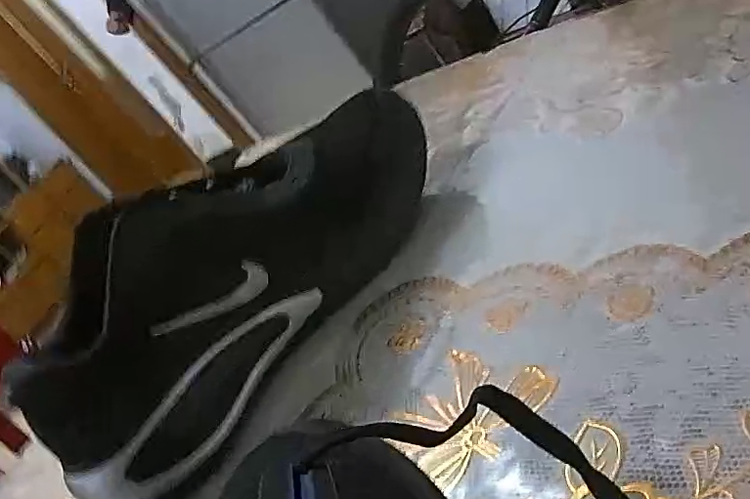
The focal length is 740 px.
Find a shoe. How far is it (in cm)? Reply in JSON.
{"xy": [194, 285], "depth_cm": 36.4}
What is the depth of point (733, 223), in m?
0.25
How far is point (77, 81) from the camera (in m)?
3.53
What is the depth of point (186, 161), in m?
3.67
